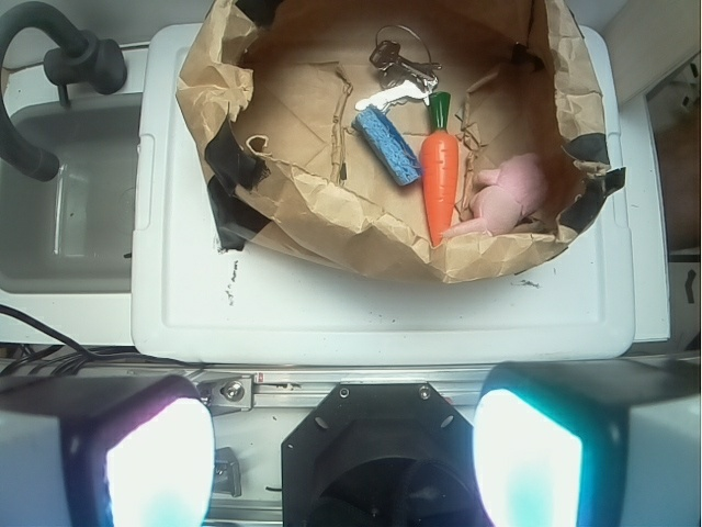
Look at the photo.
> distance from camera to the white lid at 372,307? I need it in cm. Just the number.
29.6
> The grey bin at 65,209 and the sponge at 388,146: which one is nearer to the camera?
sponge
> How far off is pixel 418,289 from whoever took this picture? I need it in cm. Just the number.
29.7
